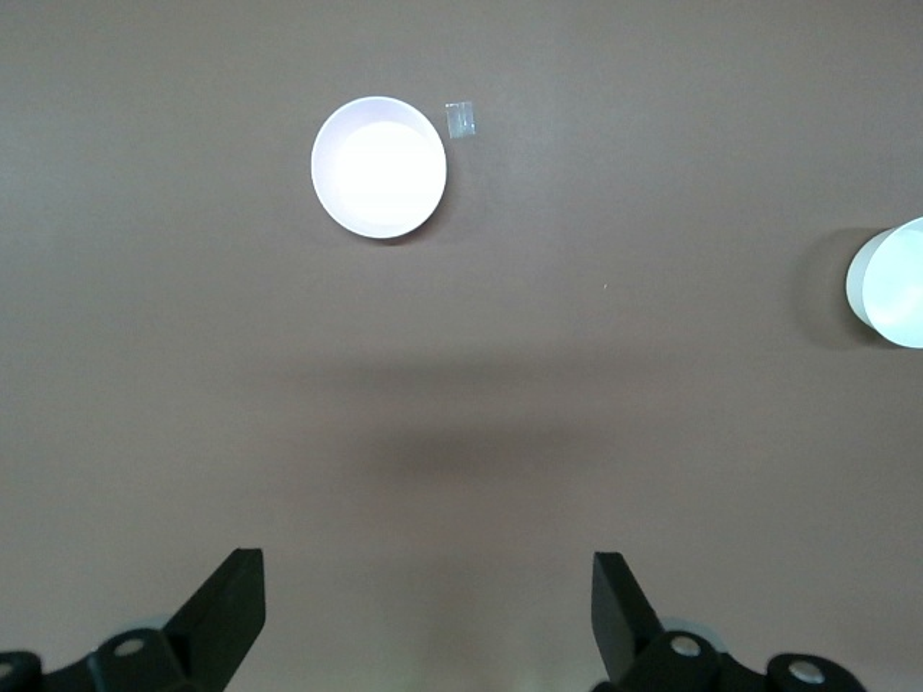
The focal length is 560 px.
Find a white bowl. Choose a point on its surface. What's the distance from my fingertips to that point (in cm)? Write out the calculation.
Where the fingertips would meet: pixel (430, 563), depth ≈ 16.4 cm
White bowl: pixel (380, 154), depth ≈ 52.3 cm
Ahead = object depth - fingertip depth = 52.3 - 16.4 = 35.9 cm
Right of the fingertips ≈ -7.0 cm
Down from the fingertips ≈ -24.7 cm
Straight-line distance = sqrt(ahead^2 + right^2 + down^2) = sqrt(35.9^2 + (-7.0)^2 + (-24.7)^2) = 44.1 cm
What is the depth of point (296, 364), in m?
0.569
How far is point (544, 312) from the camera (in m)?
0.550
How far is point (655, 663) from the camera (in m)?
0.100
